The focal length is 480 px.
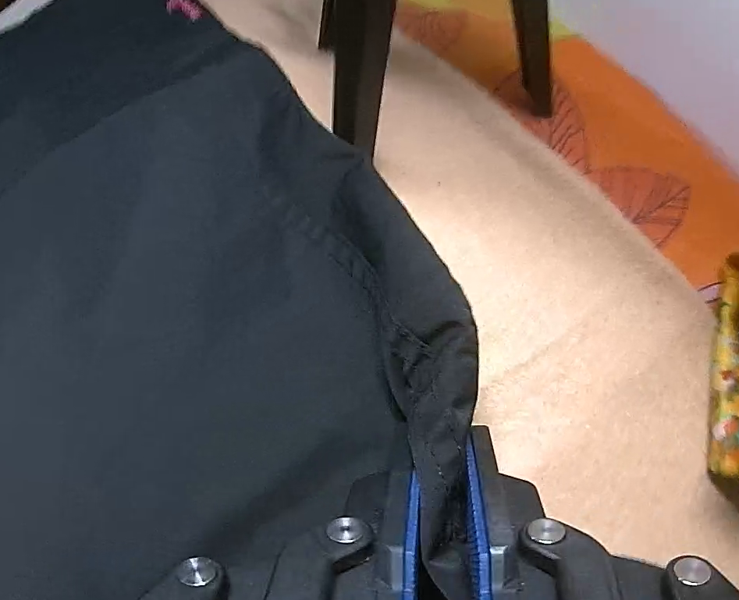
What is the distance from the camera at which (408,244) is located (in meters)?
0.137

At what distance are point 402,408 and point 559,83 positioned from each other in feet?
0.485

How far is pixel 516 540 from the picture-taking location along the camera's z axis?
7.4 centimetres

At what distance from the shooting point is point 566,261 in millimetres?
143

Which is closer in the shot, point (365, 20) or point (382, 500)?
point (382, 500)

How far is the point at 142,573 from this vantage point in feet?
0.353

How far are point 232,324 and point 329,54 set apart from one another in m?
0.128

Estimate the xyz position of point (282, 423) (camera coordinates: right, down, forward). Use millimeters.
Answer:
(-24, 33, 128)

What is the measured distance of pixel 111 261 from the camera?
152mm

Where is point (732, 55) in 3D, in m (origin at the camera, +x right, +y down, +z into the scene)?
(0.138, -0.100, 0.132)

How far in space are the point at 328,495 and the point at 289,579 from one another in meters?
0.053

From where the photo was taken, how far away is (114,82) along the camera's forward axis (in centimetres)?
20.2

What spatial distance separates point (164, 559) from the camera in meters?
0.111

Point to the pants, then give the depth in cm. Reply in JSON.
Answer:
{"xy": [118, 318], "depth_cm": 14.3}

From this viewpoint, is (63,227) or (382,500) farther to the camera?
(63,227)

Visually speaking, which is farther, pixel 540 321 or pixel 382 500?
pixel 540 321

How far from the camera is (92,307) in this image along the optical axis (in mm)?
145

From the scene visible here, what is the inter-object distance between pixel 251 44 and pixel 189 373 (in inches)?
6.14
